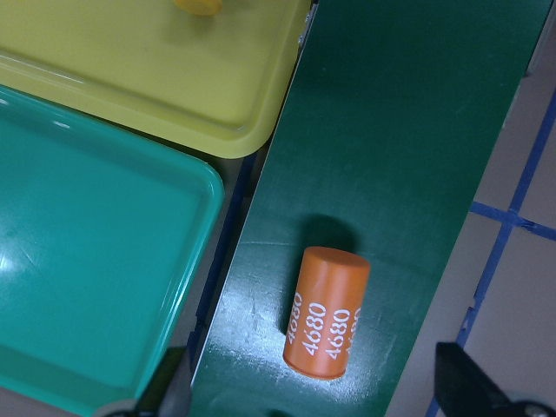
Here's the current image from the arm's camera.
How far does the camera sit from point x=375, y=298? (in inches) ~11.7 in
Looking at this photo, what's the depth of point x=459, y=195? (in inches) ~11.2 in
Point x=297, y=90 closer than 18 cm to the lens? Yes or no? no
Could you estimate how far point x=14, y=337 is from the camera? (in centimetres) ~37.1 cm
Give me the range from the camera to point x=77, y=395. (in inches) ~14.4 in
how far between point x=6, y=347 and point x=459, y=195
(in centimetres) ~41.3 cm
